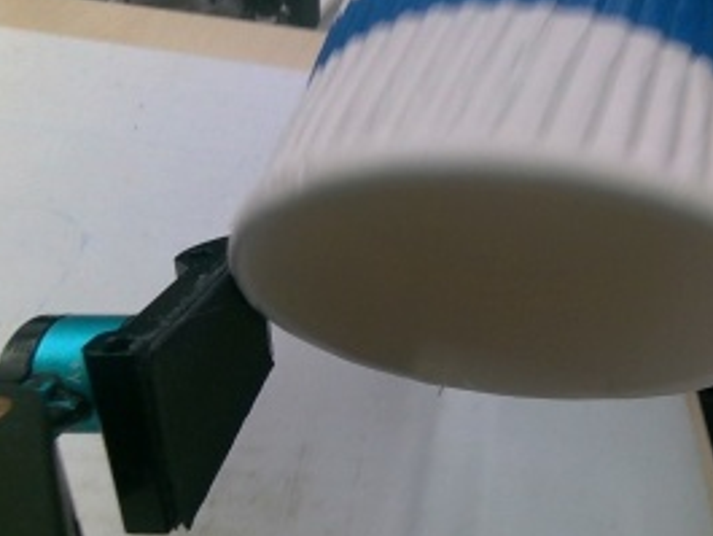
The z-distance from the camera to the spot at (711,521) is 0.21 metres.
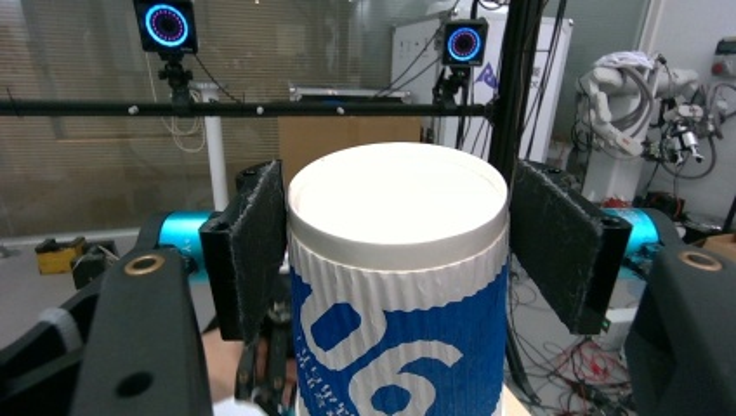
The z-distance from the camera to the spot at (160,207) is 2.52 metres.
